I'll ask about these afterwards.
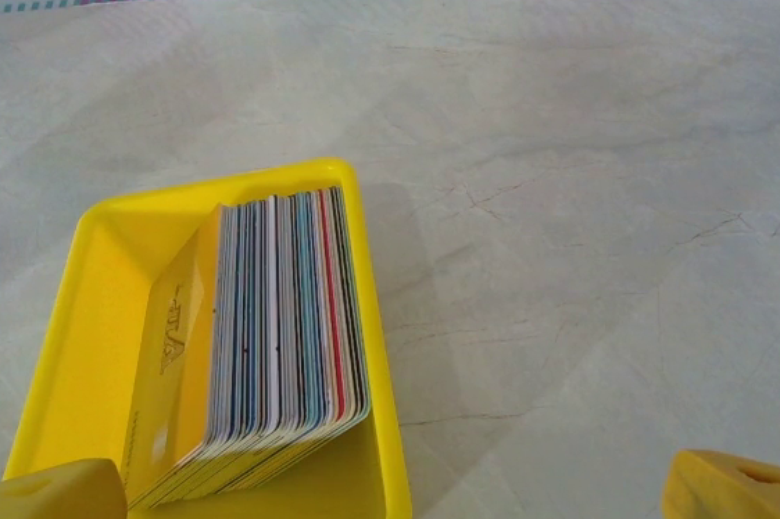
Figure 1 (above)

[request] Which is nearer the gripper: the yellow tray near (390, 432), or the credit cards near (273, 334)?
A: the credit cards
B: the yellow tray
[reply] B
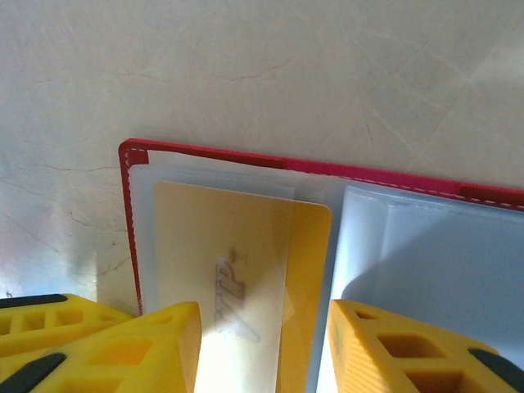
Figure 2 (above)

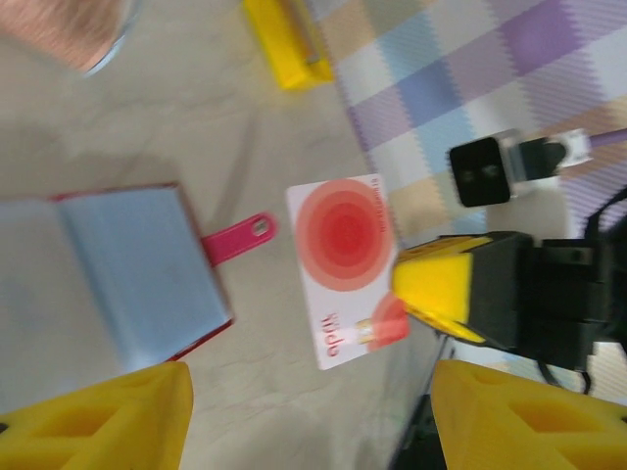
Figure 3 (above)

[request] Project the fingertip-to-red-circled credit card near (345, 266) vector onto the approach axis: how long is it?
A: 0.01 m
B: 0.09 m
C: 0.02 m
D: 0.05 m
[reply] B
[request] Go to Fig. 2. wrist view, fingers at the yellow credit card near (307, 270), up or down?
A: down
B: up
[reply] B
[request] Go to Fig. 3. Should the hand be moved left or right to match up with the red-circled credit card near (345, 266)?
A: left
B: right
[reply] B
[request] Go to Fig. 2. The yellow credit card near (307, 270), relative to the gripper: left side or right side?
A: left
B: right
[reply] B
